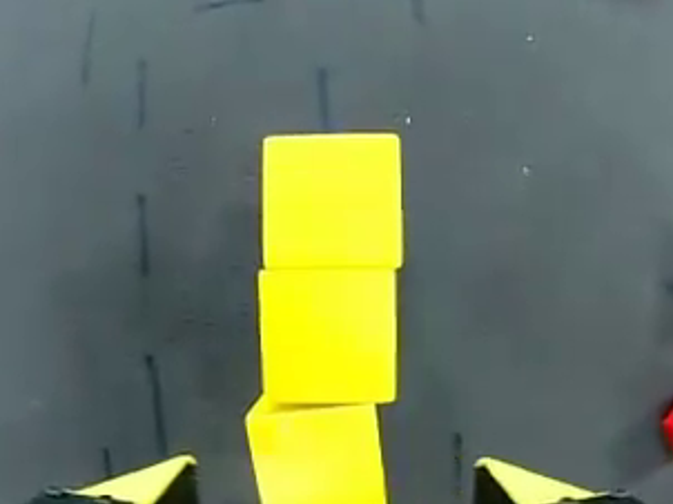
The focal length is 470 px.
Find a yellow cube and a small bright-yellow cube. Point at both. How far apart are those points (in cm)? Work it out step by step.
Yellow cube: pixel (328, 186), depth ≈ 10.2 cm
Small bright-yellow cube: pixel (324, 320), depth ≈ 10.2 cm
Offset across the image ≈ 2.9 cm
Depth offset = 10.2 - 10.2 = 0.0 cm
Distance = √(offset across the image² + depth offset²) = √(2.9² + 0.0²) = 2.9 cm
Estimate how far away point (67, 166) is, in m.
0.194
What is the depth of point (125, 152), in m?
0.192
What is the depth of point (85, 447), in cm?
19.7
